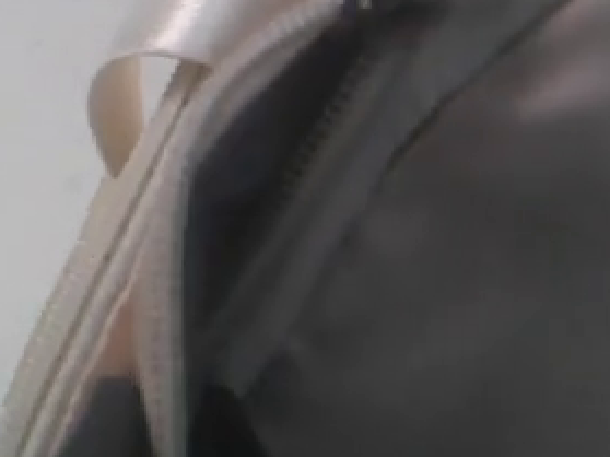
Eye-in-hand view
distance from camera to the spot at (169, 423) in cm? 10.6cm from the camera.
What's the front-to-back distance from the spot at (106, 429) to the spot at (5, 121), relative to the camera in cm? Around 21.2cm deeper.
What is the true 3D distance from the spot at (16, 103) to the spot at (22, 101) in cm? About 0.2cm, straight-line.
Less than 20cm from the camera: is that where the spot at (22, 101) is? no
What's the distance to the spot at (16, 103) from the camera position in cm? 31.7cm or so.
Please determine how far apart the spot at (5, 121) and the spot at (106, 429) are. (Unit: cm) 22.9cm
